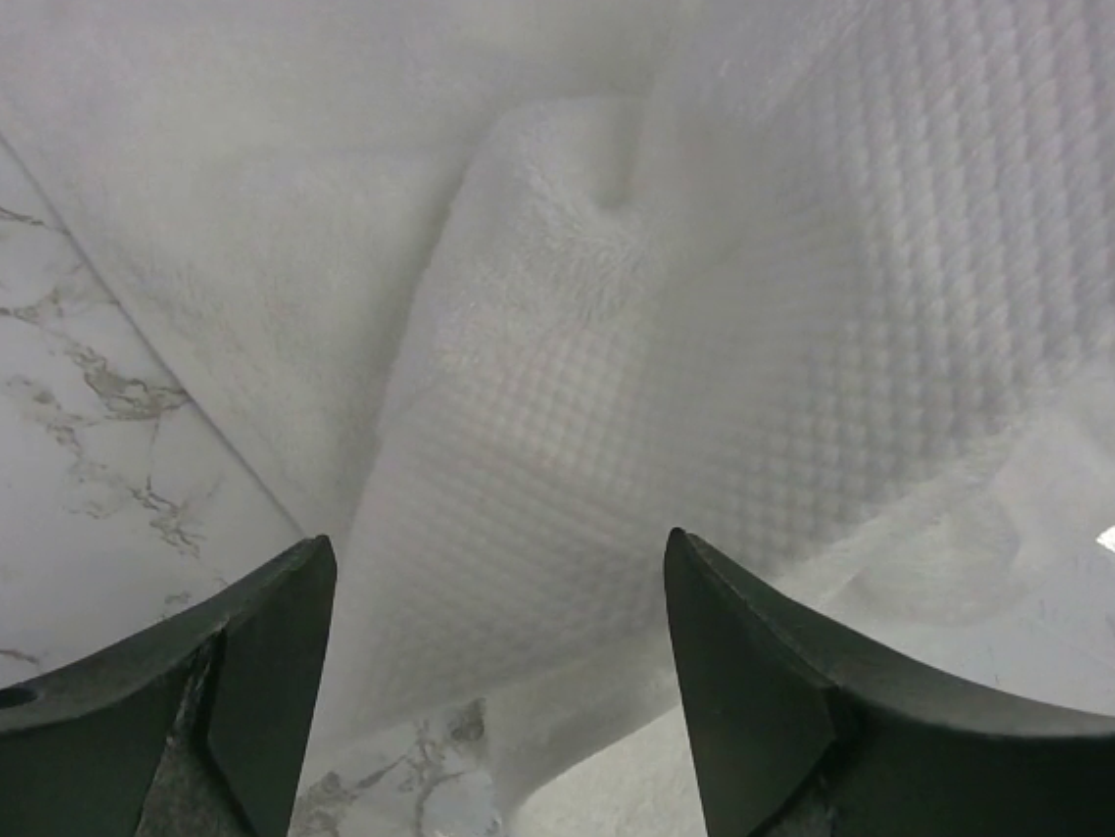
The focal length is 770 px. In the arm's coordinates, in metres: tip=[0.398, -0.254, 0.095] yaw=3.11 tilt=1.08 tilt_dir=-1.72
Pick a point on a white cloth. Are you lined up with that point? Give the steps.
White cloth: pixel (535, 279)
Going straight down, the gripper lands at: (482, 560)
Error right in the image ≈ 0.013 m
Error up in the image ≈ 0.066 m
Image right, in the arm's axes = (cos(yaw), sin(yaw)) = (cos(3.11), sin(3.11)) = (-1.000, 0.032)
Image up, in the arm's axes = (-sin(yaw), cos(yaw)) = (-0.032, -1.000)
Move = error right * image right + error up * image up = 0.013 * (-1.000, 0.032) + 0.066 * (-0.032, -1.000) = (-0.015, -0.066) m
Target = tip + move = (0.398, -0.254) + (-0.015, -0.066) = (0.383, -0.320) m
Length of the move = sqrt((-0.015)^2 + (-0.066)^2) = 0.068 m
Lined up (within 0.02 m)? 0.068 >= 0.02, so no
